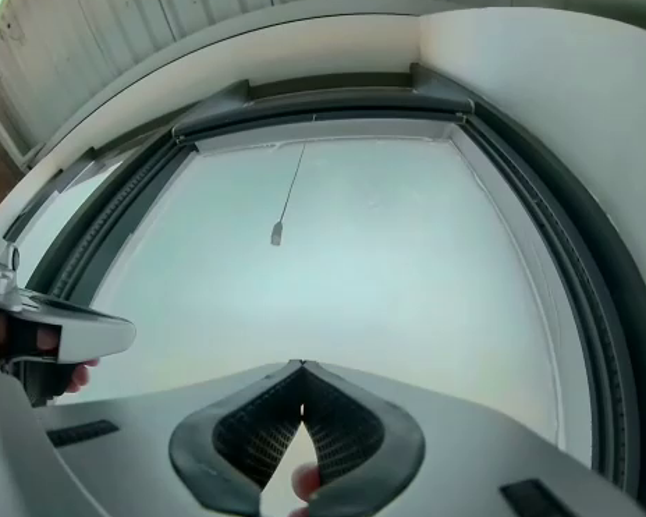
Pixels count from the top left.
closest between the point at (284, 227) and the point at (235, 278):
The point at (235, 278)
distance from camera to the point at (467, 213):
32.3 centimeters
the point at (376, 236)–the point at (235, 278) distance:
21.4 centimeters
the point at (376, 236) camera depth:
31.0 centimeters
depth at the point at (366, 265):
27.9 centimeters
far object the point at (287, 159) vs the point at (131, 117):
The point at (131, 117)
